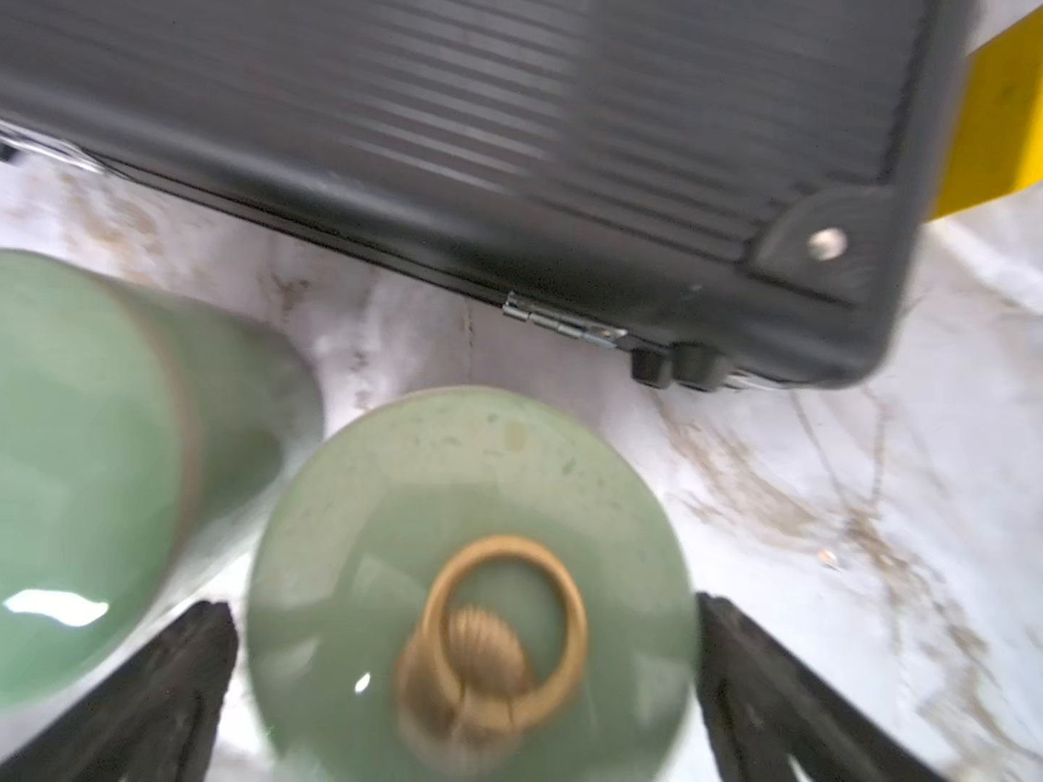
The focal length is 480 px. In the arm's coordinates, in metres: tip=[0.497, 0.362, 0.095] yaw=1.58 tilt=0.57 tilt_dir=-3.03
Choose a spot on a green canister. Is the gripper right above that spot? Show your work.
Green canister: pixel (470, 630)
Where the gripper would land: (465, 624)
Error right in the image ≈ 0.003 m
Error up in the image ≈ 0.010 m
Image right, in the arm's axes = (cos(yaw), sin(yaw)) = (cos(1.58), sin(1.58)) = (-0.009, 1.000)
Image up, in the arm's axes = (-sin(yaw), cos(yaw)) = (-1.000, -0.009)
Move = error right * image right + error up * image up = 0.003 * (-0.009, 1.000) + 0.010 * (-1.000, -0.009) = (-0.010, 0.003) m
New position = tip + move = (0.497, 0.362) + (-0.010, 0.003) = (0.487, 0.365) m
Distance to move = sqrt((-0.010)^2 + 0.003^2) = 0.010 m
Lined up (within 0.02 m)? 0.010 < 0.02, so yes
